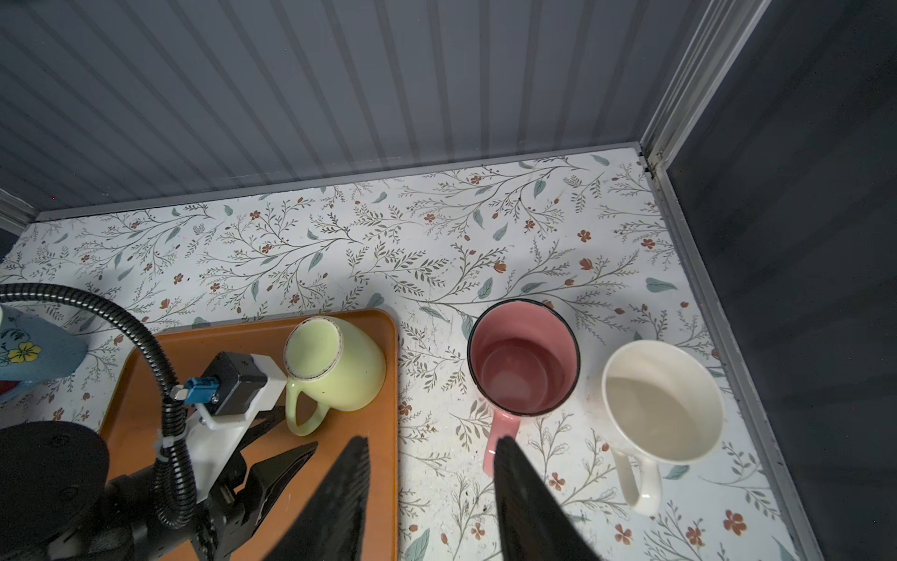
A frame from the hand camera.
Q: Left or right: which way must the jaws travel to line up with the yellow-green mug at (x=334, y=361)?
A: Left
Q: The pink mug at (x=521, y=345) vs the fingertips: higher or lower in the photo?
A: Higher
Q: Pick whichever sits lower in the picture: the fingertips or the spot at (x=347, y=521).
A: The spot at (x=347, y=521)
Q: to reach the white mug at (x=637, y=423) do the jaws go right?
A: Yes
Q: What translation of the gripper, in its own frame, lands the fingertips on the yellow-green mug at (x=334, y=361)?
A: Left 9.1 cm; down 10.0 cm; forward 15.5 cm
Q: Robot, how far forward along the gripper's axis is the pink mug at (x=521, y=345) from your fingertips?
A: 21.8 cm
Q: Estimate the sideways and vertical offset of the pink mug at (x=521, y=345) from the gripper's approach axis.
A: Right 9.4 cm; down 13.2 cm
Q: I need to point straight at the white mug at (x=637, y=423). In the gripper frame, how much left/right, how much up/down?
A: Right 19.9 cm; down 17.4 cm
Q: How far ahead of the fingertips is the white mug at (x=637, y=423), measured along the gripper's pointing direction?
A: 15.6 cm
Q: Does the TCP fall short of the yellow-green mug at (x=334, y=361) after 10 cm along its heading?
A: Yes
